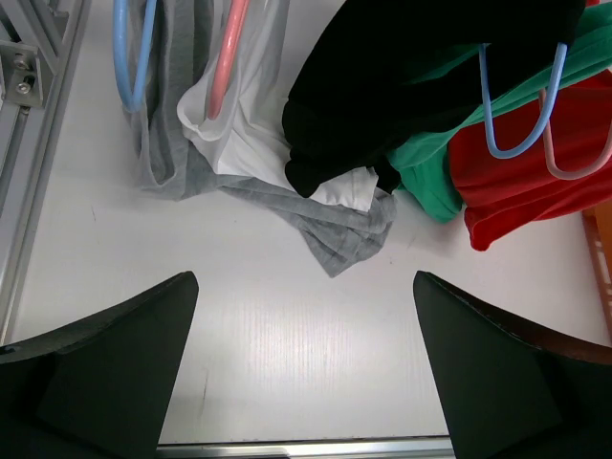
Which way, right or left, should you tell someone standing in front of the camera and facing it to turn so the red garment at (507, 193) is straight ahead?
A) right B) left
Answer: B
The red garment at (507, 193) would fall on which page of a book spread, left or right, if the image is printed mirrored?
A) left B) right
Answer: A
